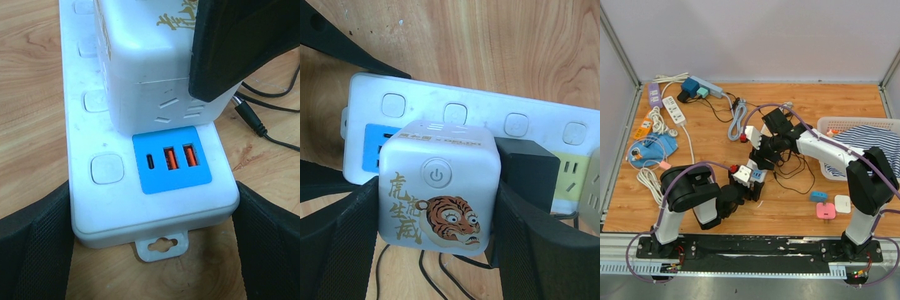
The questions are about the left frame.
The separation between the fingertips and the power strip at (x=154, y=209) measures 3.1 centimetres.
